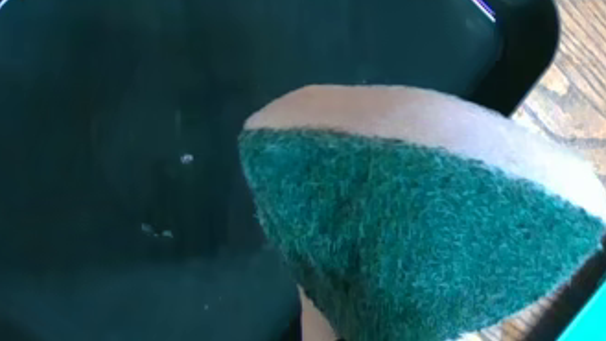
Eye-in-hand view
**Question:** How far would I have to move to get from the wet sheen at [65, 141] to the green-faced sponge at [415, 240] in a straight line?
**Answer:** Around 20.9 cm, point to point.

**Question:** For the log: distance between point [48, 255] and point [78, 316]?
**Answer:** About 2.8 cm.

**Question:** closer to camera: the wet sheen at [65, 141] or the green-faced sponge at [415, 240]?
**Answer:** Going with the green-faced sponge.

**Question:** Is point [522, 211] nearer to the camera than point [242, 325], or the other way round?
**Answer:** Point [522, 211] is closer to the camera.

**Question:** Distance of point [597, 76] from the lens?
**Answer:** Looks like 28.5 cm.

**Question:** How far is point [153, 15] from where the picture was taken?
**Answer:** Point [153, 15] sits about 25.3 cm away.

